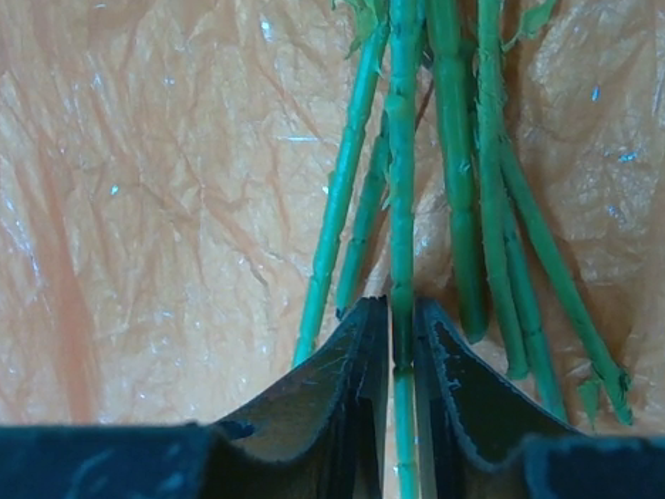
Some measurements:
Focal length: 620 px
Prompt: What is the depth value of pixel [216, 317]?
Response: around 18.6 cm

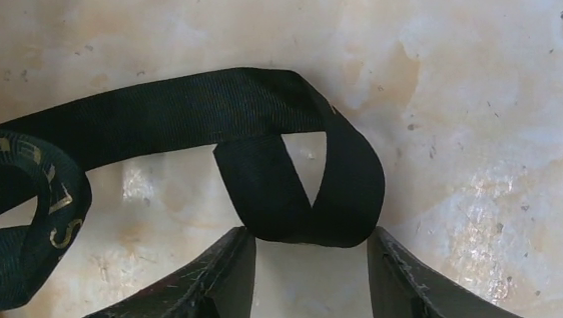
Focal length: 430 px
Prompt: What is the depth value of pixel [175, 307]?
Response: around 8.1 cm

